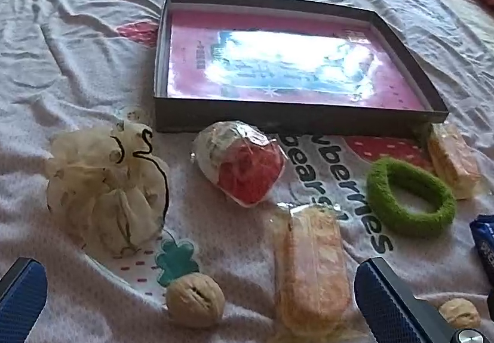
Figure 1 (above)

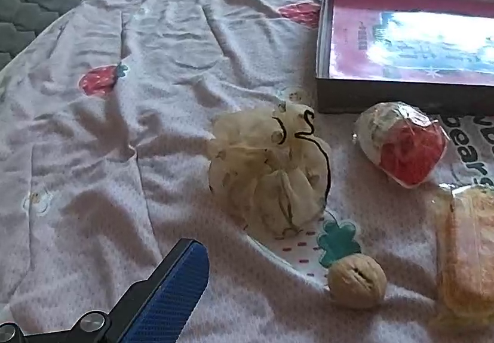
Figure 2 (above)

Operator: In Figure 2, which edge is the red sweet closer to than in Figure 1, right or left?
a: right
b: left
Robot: a
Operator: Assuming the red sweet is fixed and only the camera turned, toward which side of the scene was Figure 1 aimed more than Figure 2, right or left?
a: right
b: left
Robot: a
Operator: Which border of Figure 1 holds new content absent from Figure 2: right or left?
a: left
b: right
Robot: b
